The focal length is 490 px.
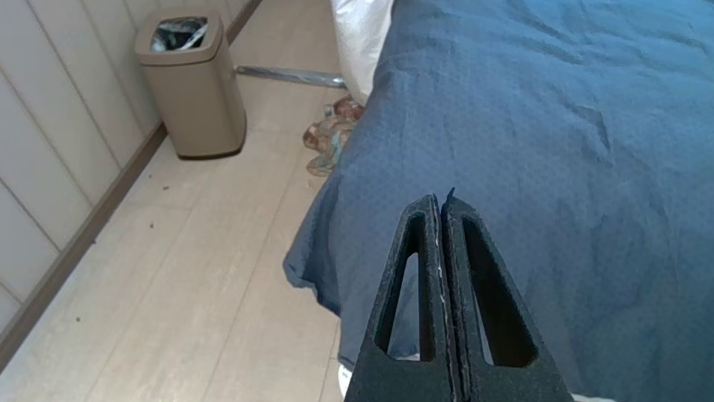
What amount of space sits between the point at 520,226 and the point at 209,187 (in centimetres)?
104.6

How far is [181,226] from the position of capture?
1219mm

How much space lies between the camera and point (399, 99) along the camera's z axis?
427 mm

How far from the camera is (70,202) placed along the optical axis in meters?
1.162

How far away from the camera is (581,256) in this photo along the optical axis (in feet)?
1.234

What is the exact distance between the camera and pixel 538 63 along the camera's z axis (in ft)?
1.425

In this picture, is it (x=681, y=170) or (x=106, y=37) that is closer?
(x=681, y=170)

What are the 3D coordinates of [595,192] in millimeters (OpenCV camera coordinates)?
(185, -7, 365)

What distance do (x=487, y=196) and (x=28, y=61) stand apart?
0.994m

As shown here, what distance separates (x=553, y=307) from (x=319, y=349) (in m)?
0.666

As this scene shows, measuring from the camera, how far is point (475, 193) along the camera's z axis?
1.253ft

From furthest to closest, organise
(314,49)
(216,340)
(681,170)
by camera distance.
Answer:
1. (314,49)
2. (216,340)
3. (681,170)

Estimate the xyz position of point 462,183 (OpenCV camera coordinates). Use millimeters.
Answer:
(84, -13, 385)

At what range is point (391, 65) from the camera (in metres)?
0.463

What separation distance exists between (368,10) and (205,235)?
639 millimetres

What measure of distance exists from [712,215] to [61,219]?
1.225 metres

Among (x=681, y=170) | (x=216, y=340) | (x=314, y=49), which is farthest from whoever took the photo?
(x=314, y=49)

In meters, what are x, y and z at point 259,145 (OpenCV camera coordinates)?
(-0.263, -0.148, 1.373)

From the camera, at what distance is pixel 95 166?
1214 mm

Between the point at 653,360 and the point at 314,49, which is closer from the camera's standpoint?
the point at 653,360

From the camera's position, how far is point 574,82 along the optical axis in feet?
1.369

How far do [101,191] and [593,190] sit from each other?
1.190m

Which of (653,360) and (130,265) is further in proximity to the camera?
(130,265)
